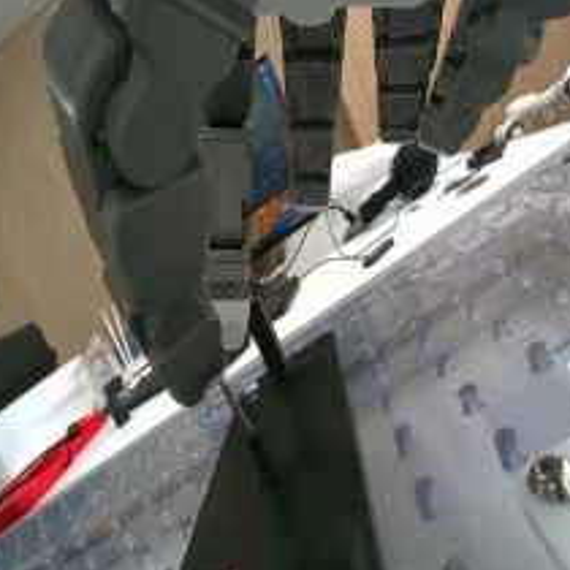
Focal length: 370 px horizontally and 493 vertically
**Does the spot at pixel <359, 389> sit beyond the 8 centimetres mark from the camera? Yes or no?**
Yes

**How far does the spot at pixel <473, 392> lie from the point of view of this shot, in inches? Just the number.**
5.0

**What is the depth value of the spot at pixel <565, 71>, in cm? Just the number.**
233.9

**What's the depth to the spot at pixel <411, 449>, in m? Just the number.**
0.125

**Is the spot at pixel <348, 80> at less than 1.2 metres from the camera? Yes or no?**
No

